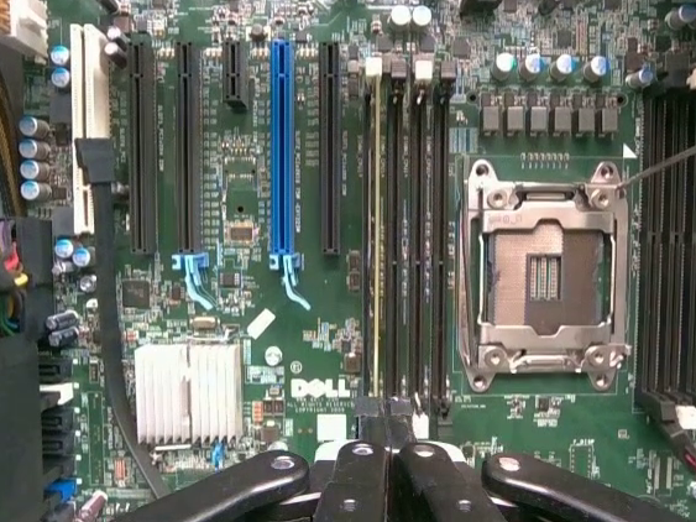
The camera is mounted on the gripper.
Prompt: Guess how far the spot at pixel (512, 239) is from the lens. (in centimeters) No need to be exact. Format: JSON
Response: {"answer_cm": 21}

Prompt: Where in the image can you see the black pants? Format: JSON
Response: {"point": null}

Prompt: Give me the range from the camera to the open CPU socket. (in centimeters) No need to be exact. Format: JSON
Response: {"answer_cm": 22}

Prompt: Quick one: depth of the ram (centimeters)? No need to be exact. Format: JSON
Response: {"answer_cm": 20}

